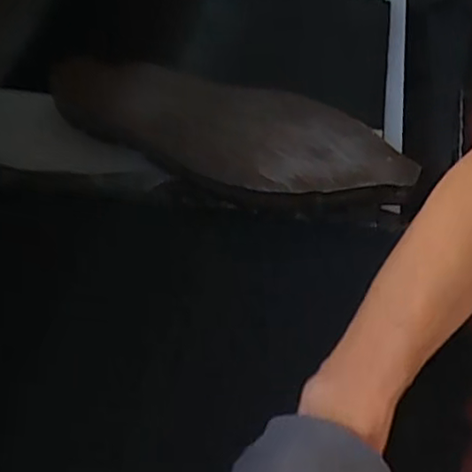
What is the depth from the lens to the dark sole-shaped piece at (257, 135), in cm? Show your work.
Edges: (53, 100), (420, 174)
Actual size across the view ≈ 28.8 cm
Apparent size = √((420 − 53)² + (174 − 100)²) = 374 px
Focal length ≈ 620 px
Depth = focal length × actual size / apparent size = 620 × 28.8 / 374 = 47.7 cm
